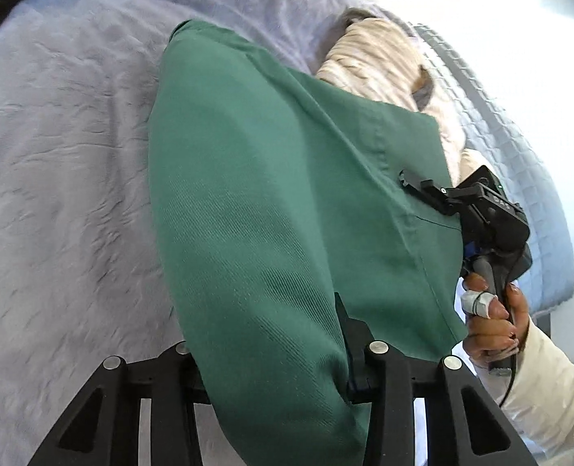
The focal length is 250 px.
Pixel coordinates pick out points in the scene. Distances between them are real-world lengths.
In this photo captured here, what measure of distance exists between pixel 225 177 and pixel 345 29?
24.83 inches

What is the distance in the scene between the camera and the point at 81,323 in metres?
0.146

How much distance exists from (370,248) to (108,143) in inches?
9.81

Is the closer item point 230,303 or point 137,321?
point 230,303

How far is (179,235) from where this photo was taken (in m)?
0.085

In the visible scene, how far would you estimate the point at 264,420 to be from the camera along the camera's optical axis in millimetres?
62

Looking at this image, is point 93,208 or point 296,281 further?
point 93,208

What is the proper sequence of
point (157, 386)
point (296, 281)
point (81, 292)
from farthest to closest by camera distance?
1. point (81, 292)
2. point (296, 281)
3. point (157, 386)

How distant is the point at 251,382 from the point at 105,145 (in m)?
0.241

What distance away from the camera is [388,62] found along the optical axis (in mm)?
443

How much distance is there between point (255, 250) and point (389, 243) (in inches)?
4.60

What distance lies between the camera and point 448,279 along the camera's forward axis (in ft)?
0.525

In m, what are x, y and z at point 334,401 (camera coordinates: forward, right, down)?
(0.065, 0.015, 0.053)

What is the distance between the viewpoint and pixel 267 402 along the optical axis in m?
0.064

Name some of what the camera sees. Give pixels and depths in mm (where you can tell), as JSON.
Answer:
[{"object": "folded green garment", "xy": [280, 201]}, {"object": "quilted pale blue cover", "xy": [525, 185]}, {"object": "beige striped garment", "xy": [378, 58], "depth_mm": 438}, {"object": "lavender blanket", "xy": [56, 160]}]

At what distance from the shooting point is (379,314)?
0.150m

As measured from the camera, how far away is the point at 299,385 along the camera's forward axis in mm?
65

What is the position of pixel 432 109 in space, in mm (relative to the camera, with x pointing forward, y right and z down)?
(490, 360, -303)
